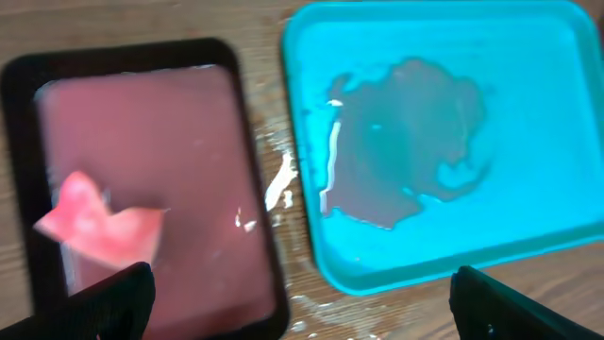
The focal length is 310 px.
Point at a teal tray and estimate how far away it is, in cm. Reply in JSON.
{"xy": [557, 112], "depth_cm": 38.4}
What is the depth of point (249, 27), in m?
0.316
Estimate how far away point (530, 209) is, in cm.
36.3
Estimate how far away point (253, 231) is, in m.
0.296
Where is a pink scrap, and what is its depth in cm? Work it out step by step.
Position in the image: (99, 227)
Edge pixels: (57, 203), (156, 246)
Apparent span = √((156 − 57)² + (246 − 203)²) = 108 px
Real span ≈ 8.2 cm
Depth = focal length × real span ÷ apparent span = 310 × 8.2 ÷ 108 = 23.5 cm
